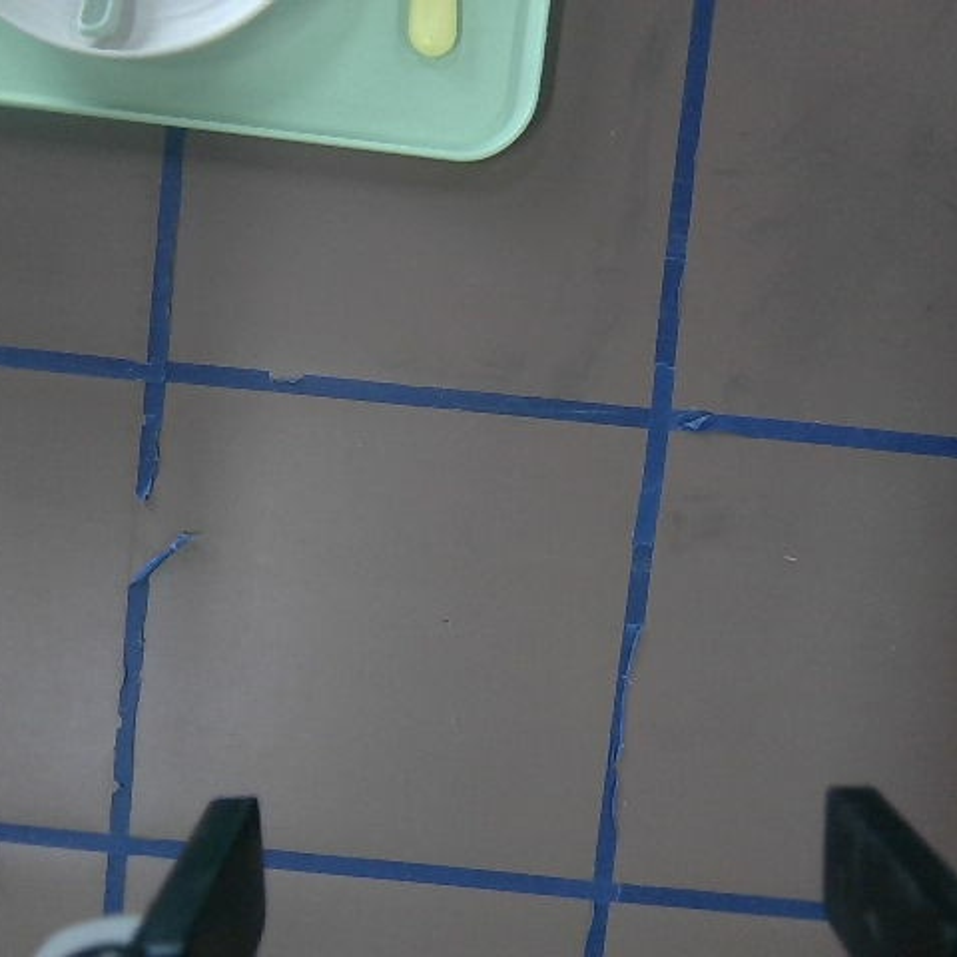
1. Quick one: lateral offset from the jaws to the rectangular mint-green tray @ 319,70? In centimetres, please.
left 8.4
2. Report the plate @ 138,34's offset above or below the gripper's aim line in the gripper's own frame. In centimetres, please.
up 23.7
3. Left or right: which way must the jaws travel to line up with the plate @ 138,34?
left
